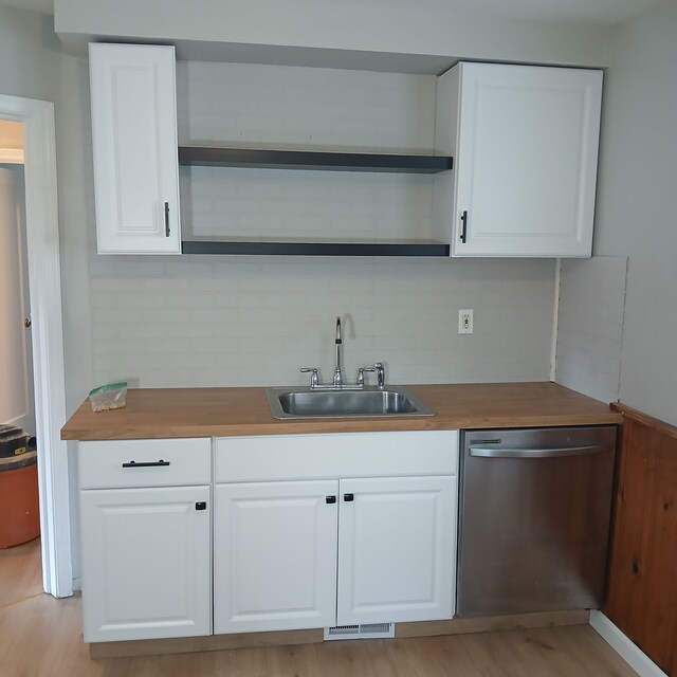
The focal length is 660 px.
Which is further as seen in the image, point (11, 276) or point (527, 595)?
point (11, 276)

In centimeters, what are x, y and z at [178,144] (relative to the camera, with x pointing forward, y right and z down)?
(262, -63, -77)

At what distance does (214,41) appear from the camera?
240 centimetres

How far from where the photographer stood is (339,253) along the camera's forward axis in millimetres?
2631

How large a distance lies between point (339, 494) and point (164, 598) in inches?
28.7

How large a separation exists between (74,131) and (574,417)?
2275mm

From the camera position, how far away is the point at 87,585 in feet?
7.68

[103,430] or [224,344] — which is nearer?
[103,430]

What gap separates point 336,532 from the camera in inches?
96.0

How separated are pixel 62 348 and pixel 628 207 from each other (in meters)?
2.34

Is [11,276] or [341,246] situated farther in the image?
[11,276]

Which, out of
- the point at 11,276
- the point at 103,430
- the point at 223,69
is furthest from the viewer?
the point at 11,276

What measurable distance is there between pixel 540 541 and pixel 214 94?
221 centimetres

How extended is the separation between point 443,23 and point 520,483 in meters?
1.77

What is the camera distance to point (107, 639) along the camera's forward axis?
2379 mm

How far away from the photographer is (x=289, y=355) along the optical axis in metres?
2.92

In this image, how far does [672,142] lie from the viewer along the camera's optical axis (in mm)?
2311

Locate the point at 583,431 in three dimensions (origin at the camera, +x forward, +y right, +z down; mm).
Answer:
(2523, 934, 353)

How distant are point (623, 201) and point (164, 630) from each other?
237cm

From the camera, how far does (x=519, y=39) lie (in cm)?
256

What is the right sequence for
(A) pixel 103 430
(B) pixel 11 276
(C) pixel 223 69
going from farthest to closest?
(B) pixel 11 276
(C) pixel 223 69
(A) pixel 103 430

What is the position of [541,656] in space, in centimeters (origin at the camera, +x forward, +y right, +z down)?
(251, 77, 121)

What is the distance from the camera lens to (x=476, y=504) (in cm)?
249
